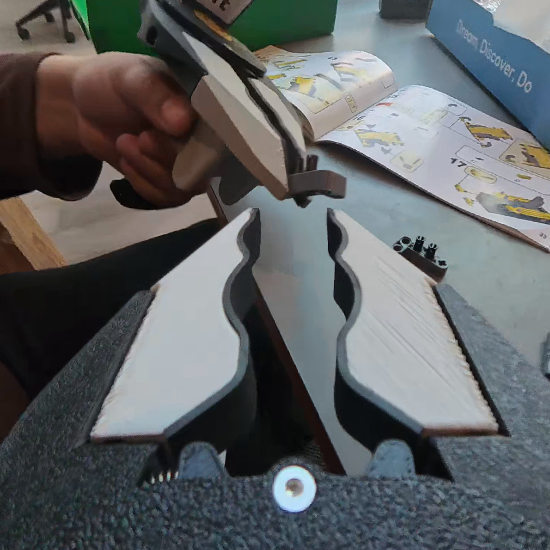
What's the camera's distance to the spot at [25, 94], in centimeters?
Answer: 25.4 centimeters
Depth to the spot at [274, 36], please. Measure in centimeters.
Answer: 42.6 centimeters
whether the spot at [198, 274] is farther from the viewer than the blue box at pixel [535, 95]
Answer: no
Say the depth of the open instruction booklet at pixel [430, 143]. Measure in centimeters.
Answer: 27.5 centimeters
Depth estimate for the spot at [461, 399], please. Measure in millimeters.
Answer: 68 millimeters
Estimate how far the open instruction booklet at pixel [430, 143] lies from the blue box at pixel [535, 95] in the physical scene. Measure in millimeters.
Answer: 93 millimeters
